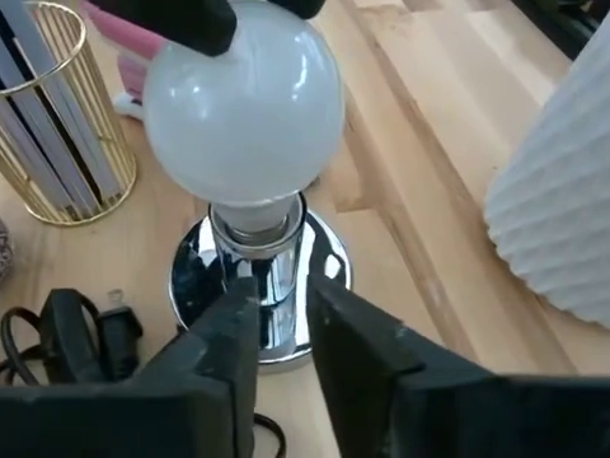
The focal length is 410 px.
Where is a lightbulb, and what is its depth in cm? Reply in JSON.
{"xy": [242, 106], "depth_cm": 10.0}
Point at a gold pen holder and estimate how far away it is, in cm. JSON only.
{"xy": [73, 205], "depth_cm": 24.7}
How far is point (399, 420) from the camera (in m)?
0.058
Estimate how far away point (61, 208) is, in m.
0.248
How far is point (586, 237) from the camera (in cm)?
17.1
